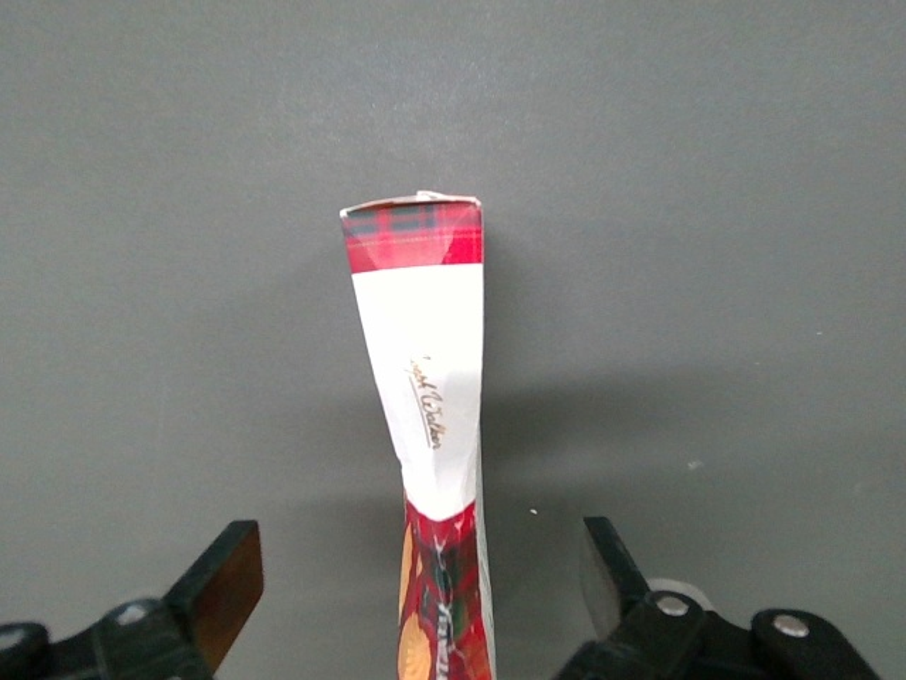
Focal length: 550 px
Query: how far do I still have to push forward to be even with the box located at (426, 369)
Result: 1.2cm
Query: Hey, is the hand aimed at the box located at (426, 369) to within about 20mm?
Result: No
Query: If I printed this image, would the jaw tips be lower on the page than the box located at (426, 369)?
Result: Yes
